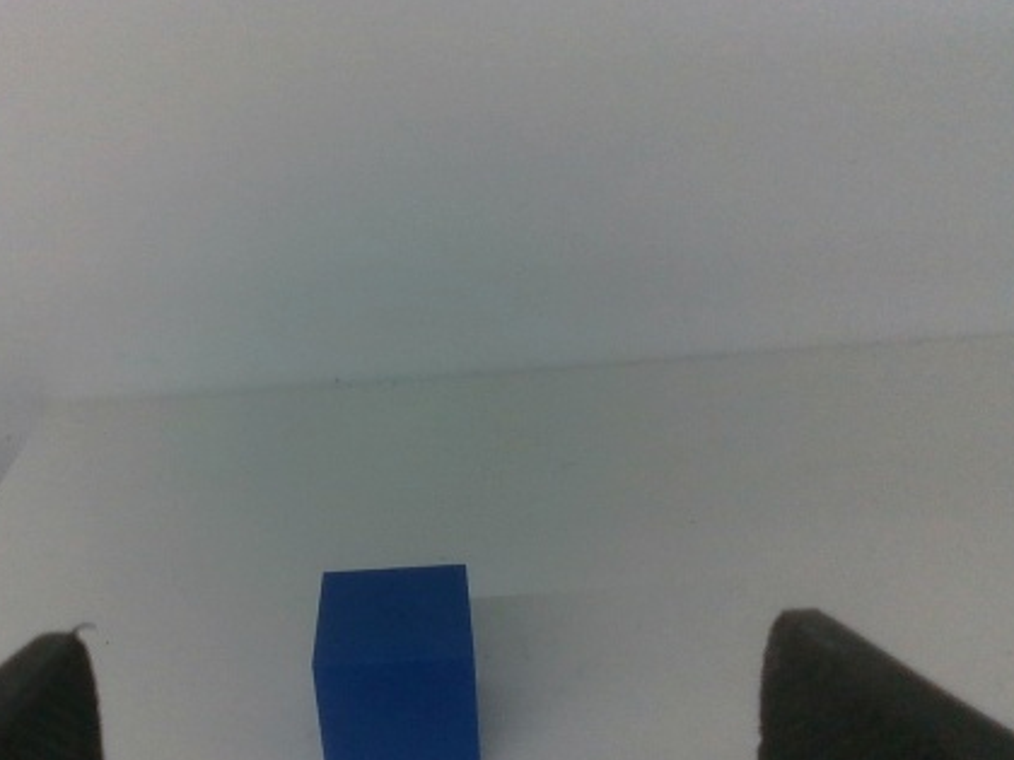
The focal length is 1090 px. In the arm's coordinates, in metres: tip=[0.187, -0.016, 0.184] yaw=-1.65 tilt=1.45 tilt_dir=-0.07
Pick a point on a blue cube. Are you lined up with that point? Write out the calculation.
Blue cube: at (399, 676)
Where the gripper would land if it went straight down: below the image
Gap right in the image: about -0.007 m
Gap up in the image: about 0.171 m
Image right, in the arm's axes = (cos(yaw), sin(yaw)) = (cos(-1.65), sin(-1.65)) = (-0.079, -0.997)
Image up, in the arm's axes = (-sin(yaw), cos(yaw)) = (0.997, -0.079)
Move = gap right * image right + gap up * image up = -0.007 * (-0.079, -0.997) + 0.171 * (0.997, -0.079) = (0.171, -0.007) m
New position = tip + move = (0.187, -0.016) + (0.171, -0.007) = (0.358, -0.023) m
Distance to move = sqrt(0.171^2 + (-0.007)^2) = 0.171 m
Lined up (within 0.02 m)? 0.171 >= 0.02, so no
